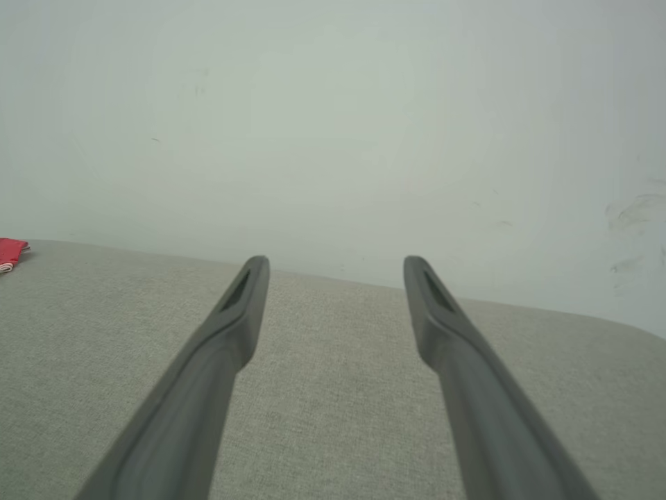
Prompt: Depth estimate for the surface at 539,346, please. In millimeters, please. Roughly is fine. Format: JSON
Response: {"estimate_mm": 367}

Prompt: Is the separation between the surface at 605,435 and the camera under 170 mm? Format: JSON
Response: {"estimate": false}

Prompt: What distance separates the surface at 376,462 from the surface at 447,71 in millimeters? Roughly is fine. Format: JSON
Response: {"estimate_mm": 517}

Prompt: From where the camera stands, is the surface at 621,202 or the surface at 377,419 closer? Format: JSON
Response: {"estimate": "surface at 377,419"}

Prompt: The surface at 376,462: more than 500 mm from the lens or not? Format: JSON
Response: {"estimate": false}

Prompt: How far is the surface at 447,71 from me, looking through this camera in millimeters? Roughly is fine. Format: JSON
Response: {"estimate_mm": 505}

